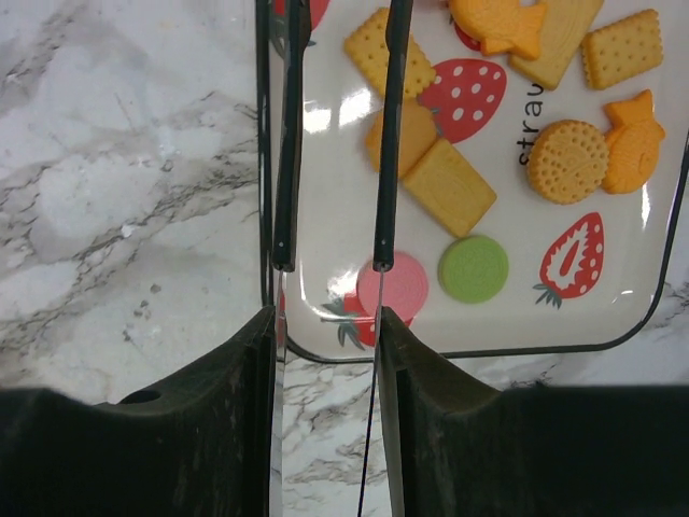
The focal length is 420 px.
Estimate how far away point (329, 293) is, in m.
0.263
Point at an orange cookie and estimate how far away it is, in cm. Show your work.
Position in the image: (635, 139)
Opposite edges: (632, 190), (635, 97)
Size in the image = √((635 - 632)² + (190 - 97)²) = 93 px
Real size ≈ 5.6 cm
Depth = focal length × real size / size in the image = 420 × 5.6 / 93 = 25.3 cm
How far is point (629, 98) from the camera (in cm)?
25.7
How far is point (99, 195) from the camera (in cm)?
23.2
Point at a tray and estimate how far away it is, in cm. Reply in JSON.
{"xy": [599, 317], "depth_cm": 29.7}
